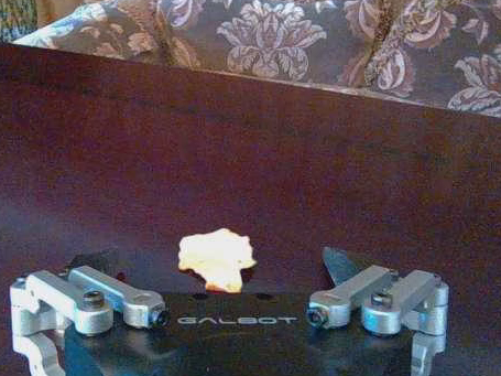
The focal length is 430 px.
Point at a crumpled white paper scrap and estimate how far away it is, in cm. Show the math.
Pixel: (217, 258)
Opposite edges: (179, 258), (256, 262)
Size in the image = √((256 - 179)² + (262 - 258)²) = 77 px
Real size ≈ 3.8 cm
Depth = focal length · real size / size in the image = 430 · 3.8 / 77 = 21.2 cm
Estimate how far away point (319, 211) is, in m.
0.24
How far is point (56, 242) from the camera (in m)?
0.23
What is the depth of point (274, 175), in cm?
26.9
